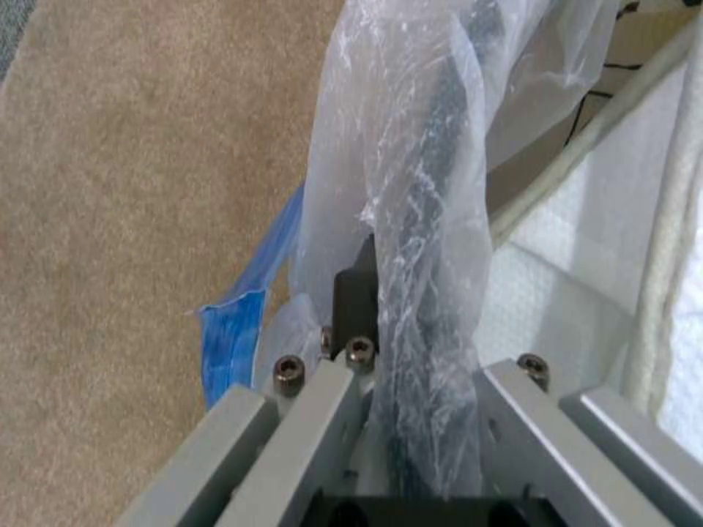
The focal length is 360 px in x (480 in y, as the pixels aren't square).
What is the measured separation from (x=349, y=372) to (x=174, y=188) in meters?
0.37

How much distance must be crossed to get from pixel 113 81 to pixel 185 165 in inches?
4.40

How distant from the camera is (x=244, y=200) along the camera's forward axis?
15.93 inches

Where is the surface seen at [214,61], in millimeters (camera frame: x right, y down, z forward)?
(-162, -183, 423)

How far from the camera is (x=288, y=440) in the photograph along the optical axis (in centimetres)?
7.2

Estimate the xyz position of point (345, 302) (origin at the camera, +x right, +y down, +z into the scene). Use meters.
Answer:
(-0.002, 0.009, 0.120)

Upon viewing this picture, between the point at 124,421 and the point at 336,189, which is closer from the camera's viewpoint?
the point at 336,189

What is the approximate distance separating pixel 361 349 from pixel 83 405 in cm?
37.4

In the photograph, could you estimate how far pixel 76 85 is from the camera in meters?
0.40

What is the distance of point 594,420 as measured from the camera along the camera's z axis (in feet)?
0.26

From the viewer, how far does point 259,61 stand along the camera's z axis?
16.98 inches

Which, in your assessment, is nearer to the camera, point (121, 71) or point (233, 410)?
point (233, 410)

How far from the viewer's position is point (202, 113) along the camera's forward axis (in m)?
0.41

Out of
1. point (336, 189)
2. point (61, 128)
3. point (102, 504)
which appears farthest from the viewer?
point (61, 128)

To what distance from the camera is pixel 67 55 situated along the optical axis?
0.40 meters

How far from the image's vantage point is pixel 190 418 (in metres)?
0.36

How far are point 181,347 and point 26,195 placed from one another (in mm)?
204

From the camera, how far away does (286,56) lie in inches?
17.24

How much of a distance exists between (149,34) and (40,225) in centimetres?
20.0

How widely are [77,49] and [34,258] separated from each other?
0.606 ft

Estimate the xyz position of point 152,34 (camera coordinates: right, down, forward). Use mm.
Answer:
(-232, -205, 417)

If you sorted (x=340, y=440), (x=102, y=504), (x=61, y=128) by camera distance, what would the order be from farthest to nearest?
(x=61, y=128), (x=102, y=504), (x=340, y=440)

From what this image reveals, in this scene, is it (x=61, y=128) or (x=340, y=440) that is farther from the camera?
(x=61, y=128)
